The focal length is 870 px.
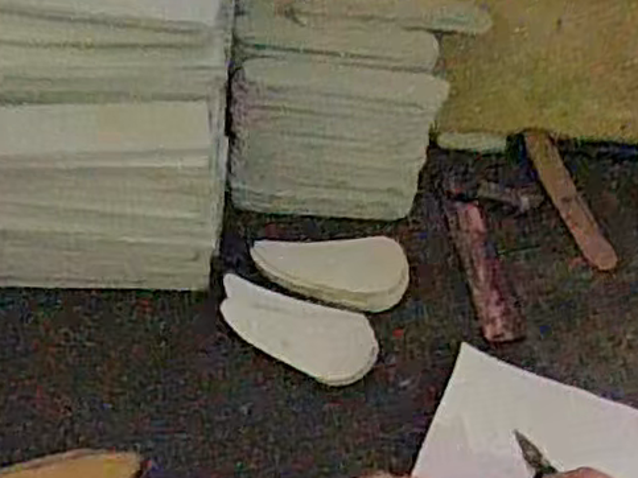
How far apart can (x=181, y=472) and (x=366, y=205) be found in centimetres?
15.6

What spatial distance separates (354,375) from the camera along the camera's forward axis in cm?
37.8

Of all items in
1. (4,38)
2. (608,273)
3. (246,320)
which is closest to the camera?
(4,38)

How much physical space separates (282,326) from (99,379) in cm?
8.1

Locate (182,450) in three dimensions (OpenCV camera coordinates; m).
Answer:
(-0.055, 0.086, 0.354)

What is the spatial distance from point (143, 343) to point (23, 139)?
100 millimetres

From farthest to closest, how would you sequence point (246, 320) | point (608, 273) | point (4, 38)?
1. point (608, 273)
2. point (246, 320)
3. point (4, 38)

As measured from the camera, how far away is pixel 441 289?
412mm

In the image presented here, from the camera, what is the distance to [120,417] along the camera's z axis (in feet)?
1.19

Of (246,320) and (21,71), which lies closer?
(21,71)

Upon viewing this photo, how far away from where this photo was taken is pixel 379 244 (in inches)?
16.05

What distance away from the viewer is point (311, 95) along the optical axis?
39.4 centimetres

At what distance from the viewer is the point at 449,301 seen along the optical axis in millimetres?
408

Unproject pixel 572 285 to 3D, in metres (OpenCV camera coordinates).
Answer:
(0.123, 0.023, 0.420)

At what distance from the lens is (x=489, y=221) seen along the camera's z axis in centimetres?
44.0

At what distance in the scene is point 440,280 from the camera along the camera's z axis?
0.42 m

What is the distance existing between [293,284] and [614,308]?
0.506ft

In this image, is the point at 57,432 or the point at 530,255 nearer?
the point at 57,432

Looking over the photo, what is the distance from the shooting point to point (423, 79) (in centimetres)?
39.1

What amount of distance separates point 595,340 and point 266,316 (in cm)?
15.4

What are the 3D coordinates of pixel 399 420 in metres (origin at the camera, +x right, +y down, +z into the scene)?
(0.034, 0.076, 0.365)

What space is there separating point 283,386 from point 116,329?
7.8 cm
